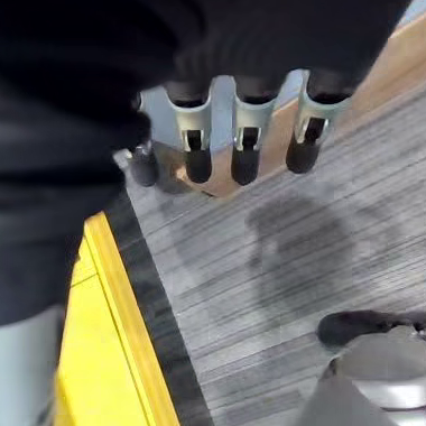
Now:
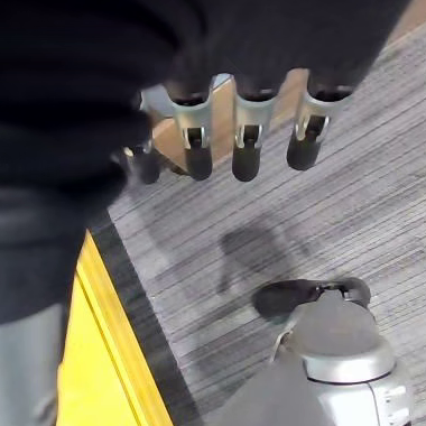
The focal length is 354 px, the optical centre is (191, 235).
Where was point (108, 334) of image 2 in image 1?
[129, 362]
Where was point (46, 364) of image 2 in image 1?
on the gripper
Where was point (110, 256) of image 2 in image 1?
[137, 270]
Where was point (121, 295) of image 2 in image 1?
[144, 308]
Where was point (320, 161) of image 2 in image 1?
[349, 193]
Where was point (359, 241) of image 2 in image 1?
[386, 280]
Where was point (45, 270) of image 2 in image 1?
on the gripper
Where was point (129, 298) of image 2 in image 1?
[153, 313]
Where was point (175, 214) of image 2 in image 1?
[201, 236]
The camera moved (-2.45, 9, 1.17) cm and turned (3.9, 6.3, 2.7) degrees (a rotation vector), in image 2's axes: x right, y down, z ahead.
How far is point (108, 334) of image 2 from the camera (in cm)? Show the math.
Match in image 1: (129, 362)
Lens distortion: small
With the camera's turn undone = (129, 362) rotated by (-3.9, -6.3, -2.7) degrees = (93, 398)
Shift in y = 398 - 334 = 64 px
Pixels from centre = 398 - 235 = 163 px
Depth = (focal length × move down - pixels from centre × move ahead) / shift = (354 × 9 - 163 × 1.17) / 64 = (3186 - 190.71) / 64 = 2995.29 / 64 = 46.8 cm
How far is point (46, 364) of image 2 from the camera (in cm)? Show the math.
Match in image 1: it moves with the camera, so can't triangulate
Estimated depth ≈ 7.5 cm
